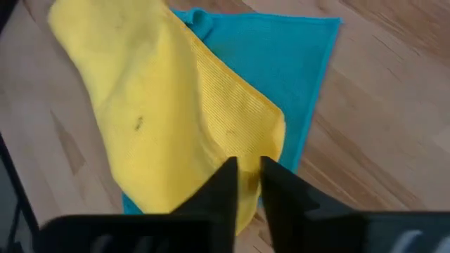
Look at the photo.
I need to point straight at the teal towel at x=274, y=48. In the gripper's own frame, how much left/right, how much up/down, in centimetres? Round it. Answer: The gripper should go 3 cm right and 5 cm up.
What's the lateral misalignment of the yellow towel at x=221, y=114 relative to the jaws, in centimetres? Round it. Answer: From here, 2 cm left.
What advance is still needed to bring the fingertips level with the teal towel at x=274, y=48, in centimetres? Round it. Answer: Around 12 cm to go.
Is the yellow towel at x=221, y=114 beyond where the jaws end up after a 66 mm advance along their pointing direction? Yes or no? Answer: Yes
